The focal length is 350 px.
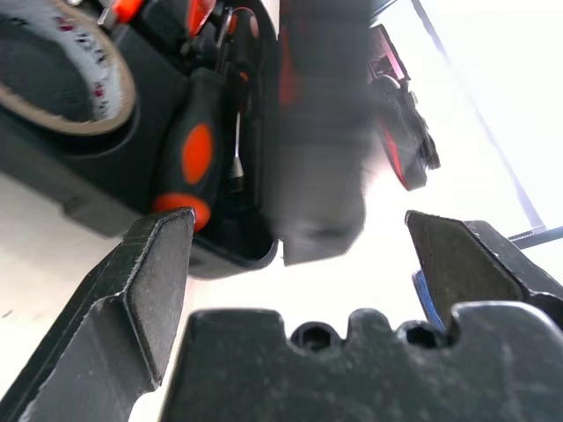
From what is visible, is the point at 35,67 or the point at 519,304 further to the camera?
the point at 35,67

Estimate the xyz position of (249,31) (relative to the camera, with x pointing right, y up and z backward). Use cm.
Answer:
(-1.8, 11.9, -22.7)

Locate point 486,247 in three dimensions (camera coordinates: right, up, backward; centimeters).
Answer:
(4.2, -0.8, -6.9)

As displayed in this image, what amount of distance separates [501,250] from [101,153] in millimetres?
128

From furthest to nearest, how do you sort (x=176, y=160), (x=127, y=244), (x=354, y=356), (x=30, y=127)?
(x=176, y=160), (x=30, y=127), (x=127, y=244), (x=354, y=356)

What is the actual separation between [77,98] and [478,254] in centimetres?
14.2

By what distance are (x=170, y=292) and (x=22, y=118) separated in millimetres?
73

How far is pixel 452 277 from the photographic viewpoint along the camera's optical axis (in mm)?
82

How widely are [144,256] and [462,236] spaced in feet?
0.22

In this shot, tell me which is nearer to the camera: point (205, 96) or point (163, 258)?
point (163, 258)

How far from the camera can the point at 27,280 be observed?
0.398 feet

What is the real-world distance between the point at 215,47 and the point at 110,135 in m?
0.11

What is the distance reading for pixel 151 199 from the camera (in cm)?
13.9

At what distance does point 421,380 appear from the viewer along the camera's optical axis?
1.72 inches

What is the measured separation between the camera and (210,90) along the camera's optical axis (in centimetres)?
18.5

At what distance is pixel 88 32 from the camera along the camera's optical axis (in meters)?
0.14

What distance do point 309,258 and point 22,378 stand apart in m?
0.10

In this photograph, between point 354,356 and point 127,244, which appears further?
point 127,244

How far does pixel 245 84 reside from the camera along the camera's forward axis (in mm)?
209

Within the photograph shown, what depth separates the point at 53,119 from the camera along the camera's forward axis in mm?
111

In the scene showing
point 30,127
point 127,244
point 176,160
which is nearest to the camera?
point 127,244

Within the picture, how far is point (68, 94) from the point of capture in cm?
12.8

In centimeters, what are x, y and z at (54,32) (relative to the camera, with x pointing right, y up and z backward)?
(-8.6, 6.9, -13.3)
